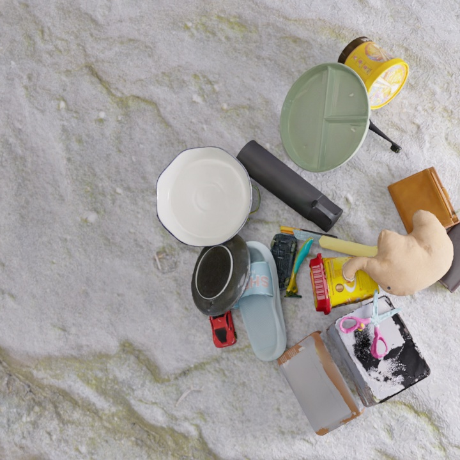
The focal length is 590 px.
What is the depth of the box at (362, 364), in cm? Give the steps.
Edges: (295, 396), (409, 331)
Real size across the view ≈ 25.1 cm
Size in pixels = √((409 - 295)² + (396 - 331)²) = 131 px
Depth = focal length × real size / size in pixels = 590 × 25.1 / 131 = 113.0 cm
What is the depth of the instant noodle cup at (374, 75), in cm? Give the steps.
Edges: (353, 39), (394, 98)
Real size across the view ≈ 15.0 cm
Size in pixels = √((394 - 353)² + (98 - 39)²) = 72 px
Depth = focal length × real size / size in pixels = 590 × 15.0 / 72 = 122.9 cm
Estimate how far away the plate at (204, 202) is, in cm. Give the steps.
Edges: (204, 146), (204, 247)
Real size across the view ≈ 20.6 cm
Size in pixels = 247 - 146 = 101 px
Depth = focal length × real size / size in pixels = 590 × 20.6 / 101 = 120.3 cm
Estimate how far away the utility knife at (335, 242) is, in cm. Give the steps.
Edges: (292, 234), (377, 252)
Real size across the view ≈ 17.9 cm
Size in pixels = √((377 - 292)² + (252 - 234)²) = 87 px
Depth = focal length × real size / size in pixels = 590 × 17.9 / 87 = 121.4 cm
